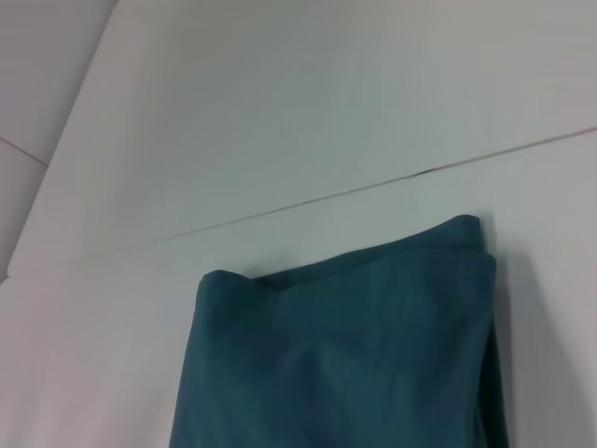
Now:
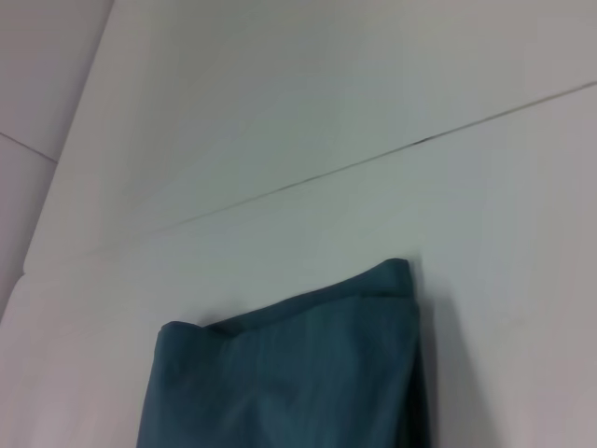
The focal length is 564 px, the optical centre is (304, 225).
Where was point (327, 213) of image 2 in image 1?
[327, 237]
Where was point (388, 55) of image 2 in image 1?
[393, 84]
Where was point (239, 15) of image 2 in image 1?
[242, 31]
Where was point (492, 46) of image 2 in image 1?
[497, 83]
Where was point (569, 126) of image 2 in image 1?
[572, 169]
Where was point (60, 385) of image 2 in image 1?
[41, 395]
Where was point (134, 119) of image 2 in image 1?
[130, 127]
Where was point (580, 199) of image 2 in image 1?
[582, 242]
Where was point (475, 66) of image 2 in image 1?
[480, 102]
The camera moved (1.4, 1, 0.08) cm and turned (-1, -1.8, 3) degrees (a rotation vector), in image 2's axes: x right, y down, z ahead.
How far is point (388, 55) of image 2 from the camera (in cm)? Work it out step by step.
In image 1: (393, 84)
Lens distortion: small
With the camera's turn undone = (393, 84) rotated by (1, 1.8, -3) degrees = (404, 68)
Shift in x = 404 − 388 = 16 px
Pixels from centre = 404 − 304 = 100 px
Depth = (focal length × move right − pixels from centre × move ahead) ÷ shift = (564 × 1.4 − 100 × 0.08) ÷ 16 = (789.6 − 8) ÷ 16 = 781.6 ÷ 16 = 48.9 cm
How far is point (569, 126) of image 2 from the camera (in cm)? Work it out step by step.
In image 1: (572, 169)
Lens distortion: small
With the camera's turn undone = (572, 169) rotated by (1, 1.8, -3) degrees = (591, 143)
Shift in x = 591 − 569 = 22 px
Pixels from centre = 591 − 304 = 287 px
Depth = (focal length × move right − pixels from centre × move ahead) ÷ shift = (564 × 1.4 − 287 × 0.08) ÷ 22 = (789.6 − 22.96) ÷ 22 = 766.64 ÷ 22 = 34.8 cm
